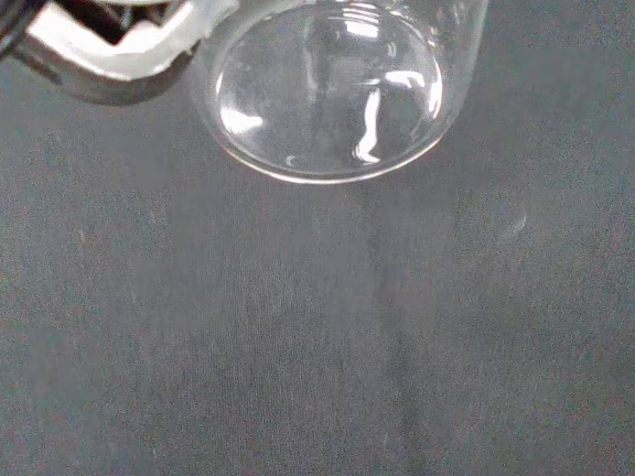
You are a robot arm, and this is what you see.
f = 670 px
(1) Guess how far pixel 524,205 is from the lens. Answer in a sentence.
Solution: From the lens, pixel 524,205 is about 9.8 inches away.
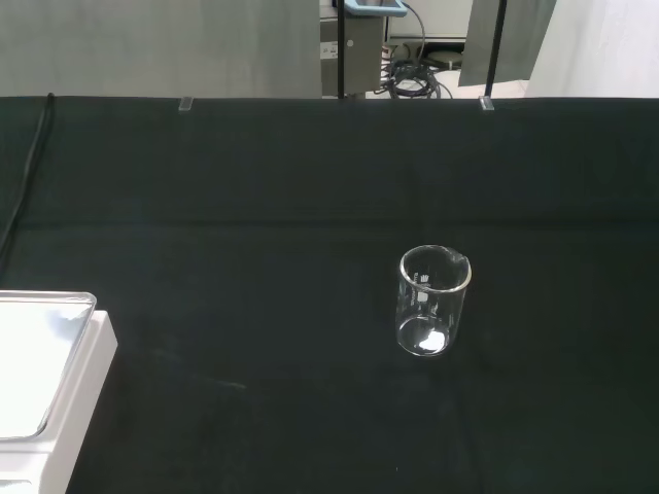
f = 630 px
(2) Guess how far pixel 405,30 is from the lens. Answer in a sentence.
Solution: From the lens, pixel 405,30 is about 115.3 inches away.
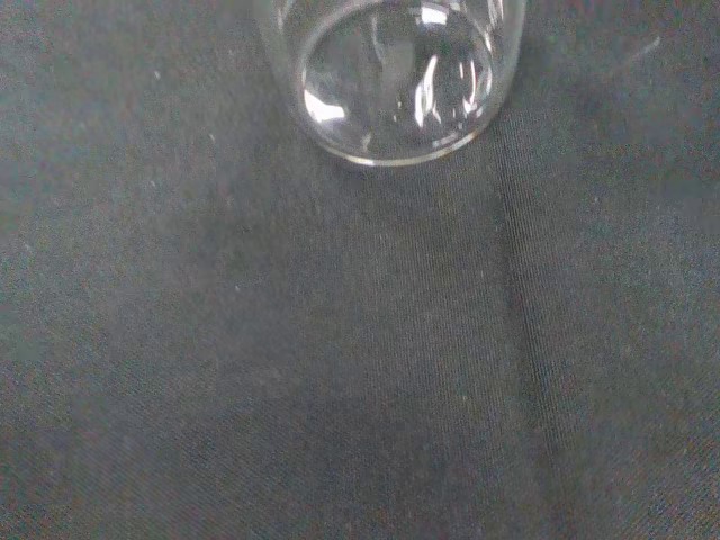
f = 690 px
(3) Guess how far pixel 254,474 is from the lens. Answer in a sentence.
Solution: From the lens, pixel 254,474 is about 6.7 inches away.
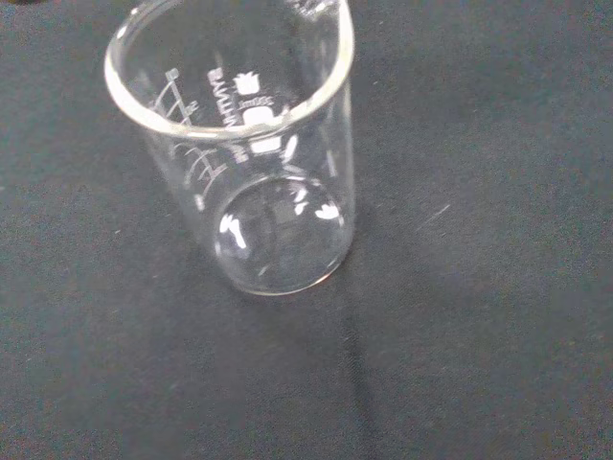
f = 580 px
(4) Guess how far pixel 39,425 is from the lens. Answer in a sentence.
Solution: From the lens, pixel 39,425 is about 9.3 inches away.
